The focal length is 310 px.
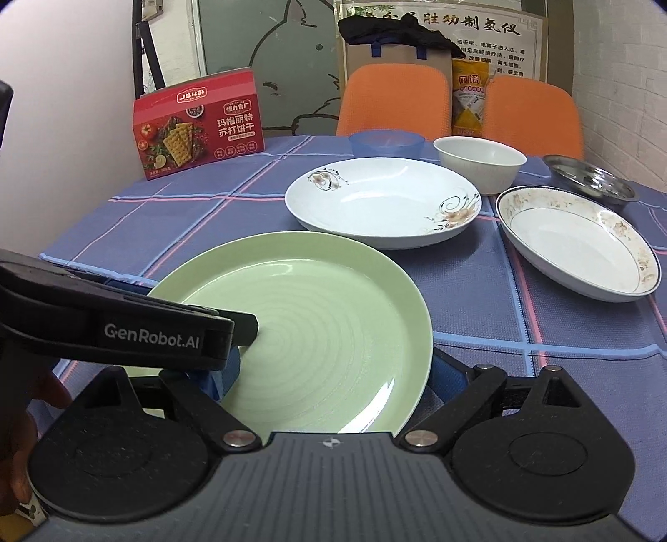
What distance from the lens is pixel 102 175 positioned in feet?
1.800

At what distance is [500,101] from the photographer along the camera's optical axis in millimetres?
756

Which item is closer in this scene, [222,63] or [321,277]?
[321,277]

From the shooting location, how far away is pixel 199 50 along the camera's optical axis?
4.414 feet

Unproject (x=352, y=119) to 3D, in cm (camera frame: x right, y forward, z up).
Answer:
(6.1, 91.1, 48.8)

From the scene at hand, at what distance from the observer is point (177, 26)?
1259 millimetres

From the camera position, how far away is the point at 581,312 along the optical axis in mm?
172

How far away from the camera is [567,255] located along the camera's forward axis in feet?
0.730

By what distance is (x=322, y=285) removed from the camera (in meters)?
0.181

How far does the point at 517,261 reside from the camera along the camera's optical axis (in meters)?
0.225

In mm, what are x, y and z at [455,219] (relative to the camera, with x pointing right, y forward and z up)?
(110, 263, 47)

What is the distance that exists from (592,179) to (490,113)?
2.021ft

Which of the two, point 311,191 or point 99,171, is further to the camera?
point 99,171

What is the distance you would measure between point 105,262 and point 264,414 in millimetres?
268

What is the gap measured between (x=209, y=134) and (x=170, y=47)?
5.468ft

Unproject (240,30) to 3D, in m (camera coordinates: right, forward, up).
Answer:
(-0.498, 1.236, 1.288)

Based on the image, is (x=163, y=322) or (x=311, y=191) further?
(x=311, y=191)

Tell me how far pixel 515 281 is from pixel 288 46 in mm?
1590

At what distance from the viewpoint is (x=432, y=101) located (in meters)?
0.795

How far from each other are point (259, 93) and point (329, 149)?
129.8 centimetres

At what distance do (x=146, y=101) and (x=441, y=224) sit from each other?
52.6 cm

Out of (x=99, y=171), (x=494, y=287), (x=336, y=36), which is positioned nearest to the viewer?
(x=494, y=287)

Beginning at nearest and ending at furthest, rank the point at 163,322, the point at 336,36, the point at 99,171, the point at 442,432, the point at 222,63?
the point at 442,432 < the point at 163,322 < the point at 99,171 < the point at 336,36 < the point at 222,63
